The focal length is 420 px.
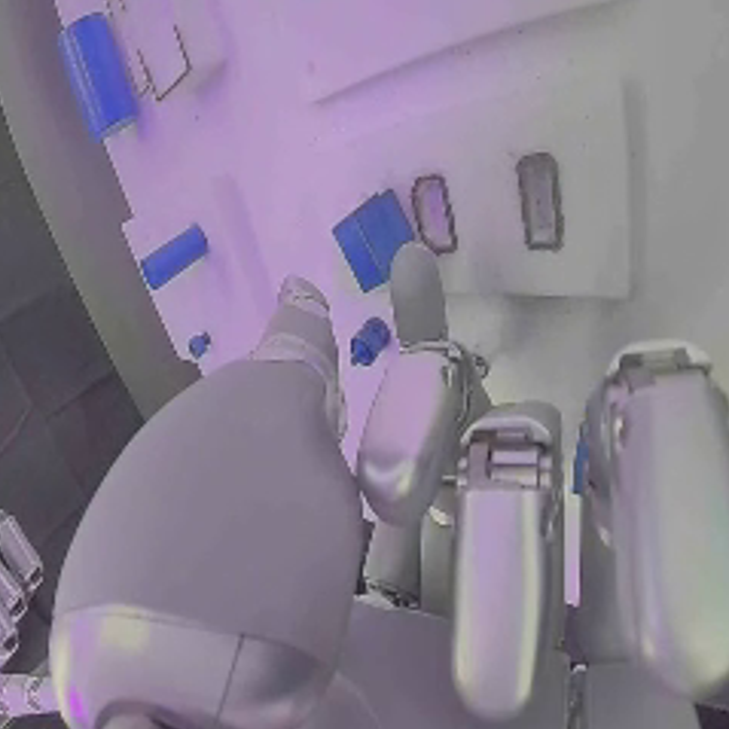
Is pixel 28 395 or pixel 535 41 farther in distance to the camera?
pixel 28 395

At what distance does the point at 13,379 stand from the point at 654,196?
114.1 centimetres

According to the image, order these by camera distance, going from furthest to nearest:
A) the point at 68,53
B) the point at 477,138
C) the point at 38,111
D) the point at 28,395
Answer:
the point at 28,395 → the point at 38,111 → the point at 68,53 → the point at 477,138

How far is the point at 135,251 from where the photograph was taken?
0.932ft

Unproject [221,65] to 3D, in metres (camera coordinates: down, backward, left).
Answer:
(-0.109, -0.162, 0.065)

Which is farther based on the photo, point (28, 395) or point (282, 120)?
point (28, 395)

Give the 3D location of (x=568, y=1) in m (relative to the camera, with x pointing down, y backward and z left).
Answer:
(-0.072, -0.079, -0.051)

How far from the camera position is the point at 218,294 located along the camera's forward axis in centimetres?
23.8

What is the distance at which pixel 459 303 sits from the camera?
0.156m

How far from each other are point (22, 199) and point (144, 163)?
2.763 ft

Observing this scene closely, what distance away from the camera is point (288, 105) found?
0.153 m

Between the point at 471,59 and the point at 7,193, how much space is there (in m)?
1.067

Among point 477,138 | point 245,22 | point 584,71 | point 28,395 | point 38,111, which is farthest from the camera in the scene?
point 28,395

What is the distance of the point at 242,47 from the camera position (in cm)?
15.1

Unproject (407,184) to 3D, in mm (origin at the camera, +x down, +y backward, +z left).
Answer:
(-50, -136, -15)

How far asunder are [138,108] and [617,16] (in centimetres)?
25.1

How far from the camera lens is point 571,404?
0.477ft

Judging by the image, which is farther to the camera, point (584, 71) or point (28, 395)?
point (28, 395)

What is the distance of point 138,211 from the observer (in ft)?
0.899

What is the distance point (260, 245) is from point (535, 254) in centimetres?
14.0

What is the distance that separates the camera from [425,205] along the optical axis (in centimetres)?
13.5

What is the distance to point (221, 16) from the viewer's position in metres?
0.148

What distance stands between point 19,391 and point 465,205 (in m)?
1.093
